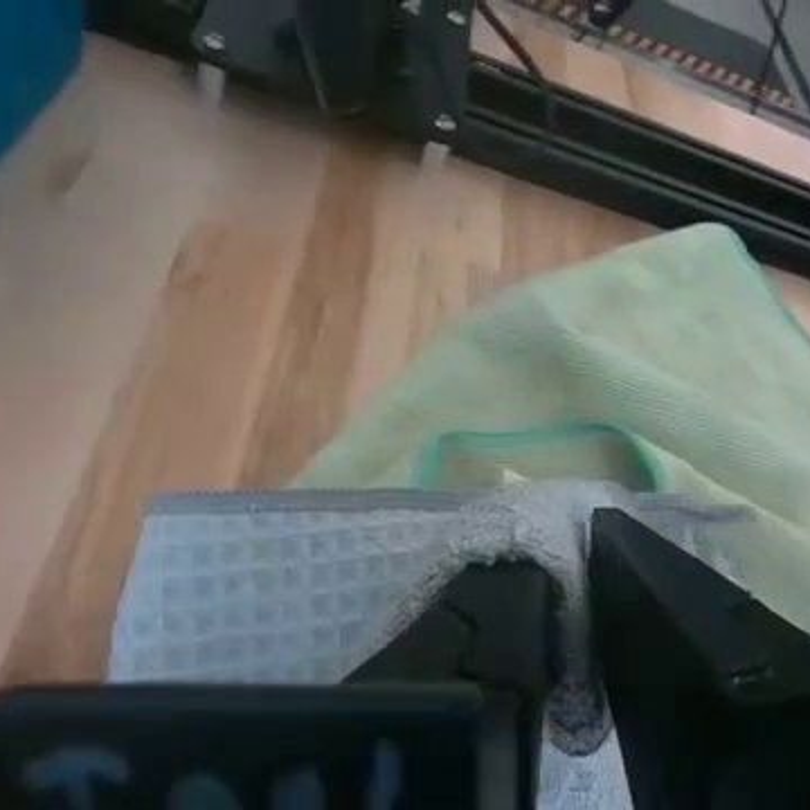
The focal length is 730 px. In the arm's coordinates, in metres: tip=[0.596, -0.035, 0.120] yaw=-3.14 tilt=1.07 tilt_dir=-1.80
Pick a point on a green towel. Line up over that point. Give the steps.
Green towel: at (721, 453)
Spot straight below the gripper: (355, 736)
Error right in the image ≈ 0.127 m
Error up in the image ≈ 0.113 m
Image right, in the arm's axes = (cos(yaw), sin(yaw)) = (cos(-3.14), sin(-3.14)) = (-1.000, -0.002)
Image up, in the arm's axes = (-sin(yaw), cos(yaw)) = (0.002, -1.000)
Move = error right * image right + error up * image up = 0.127 * (-1.000, -0.002) + 0.113 * (0.002, -1.000) = (-0.127, -0.113) m
Goal = tip + move = (0.596, -0.035) + (-0.127, -0.113) = (0.469, -0.148) m
Length of the move = sqrt((-0.127)^2 + (-0.113)^2) = 0.170 m
Lined up before the move (within 0.02 m)? 0.170 >= 0.02, so no
